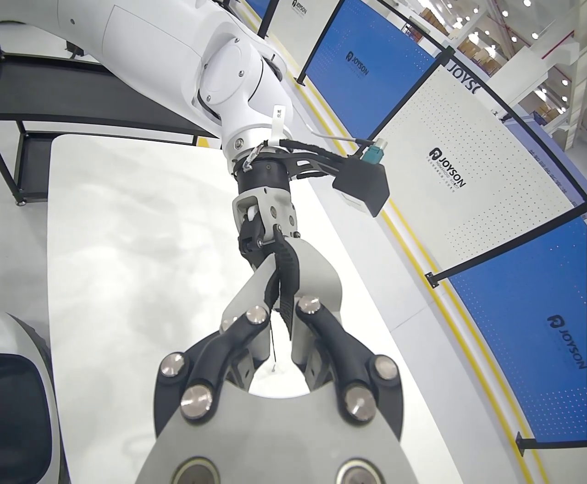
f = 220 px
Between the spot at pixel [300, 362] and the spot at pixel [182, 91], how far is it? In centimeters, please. 25.0 cm
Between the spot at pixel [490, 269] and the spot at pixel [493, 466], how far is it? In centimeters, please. 134.1 cm
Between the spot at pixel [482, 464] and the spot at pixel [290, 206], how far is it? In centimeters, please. 220.2 cm
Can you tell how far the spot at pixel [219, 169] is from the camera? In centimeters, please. 49.5 cm
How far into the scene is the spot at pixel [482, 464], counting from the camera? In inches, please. 50.0 in
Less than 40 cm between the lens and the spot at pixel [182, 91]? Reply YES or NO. YES
